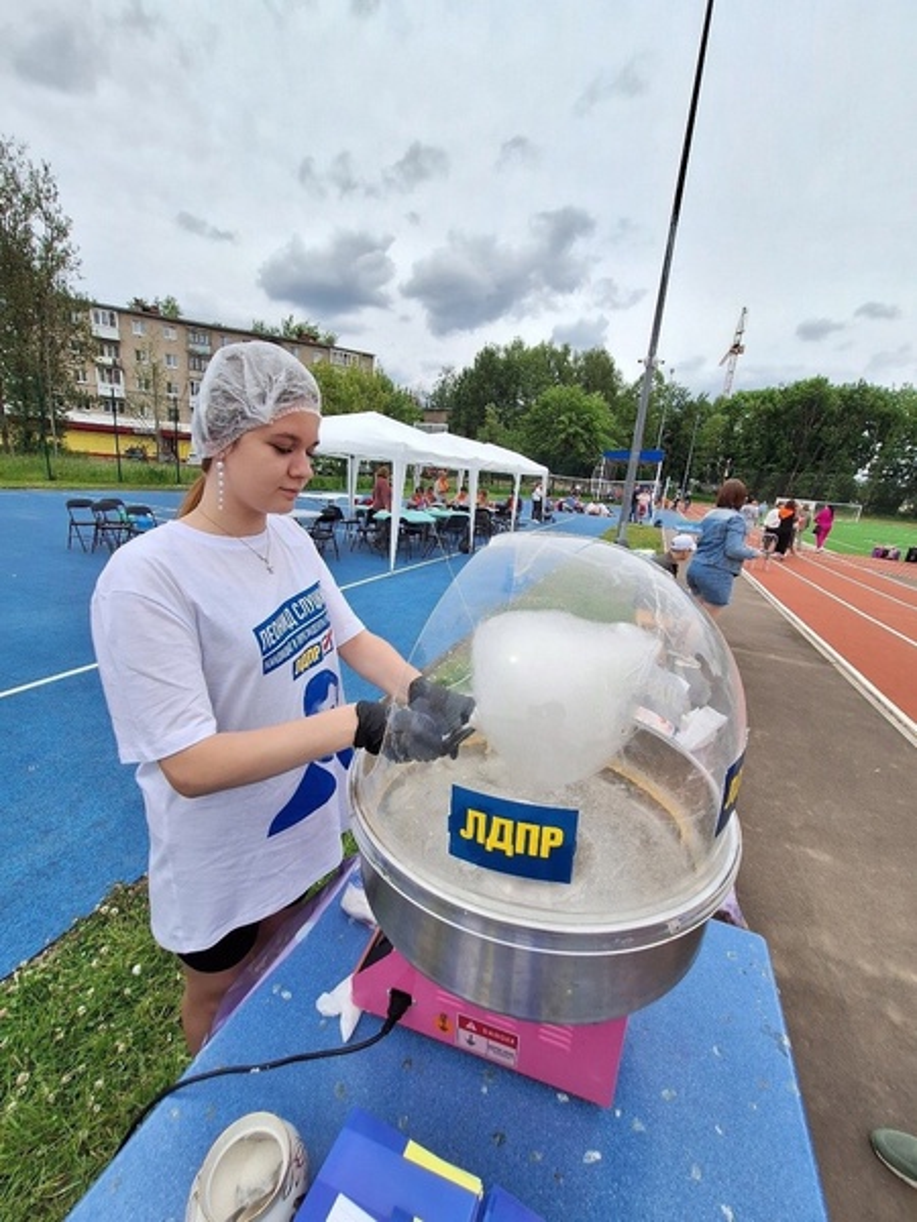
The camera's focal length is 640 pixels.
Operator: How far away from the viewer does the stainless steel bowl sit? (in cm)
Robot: 73.4 cm
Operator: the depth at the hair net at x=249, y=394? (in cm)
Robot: 113.6 cm
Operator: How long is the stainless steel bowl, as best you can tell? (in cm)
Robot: 45.1 cm
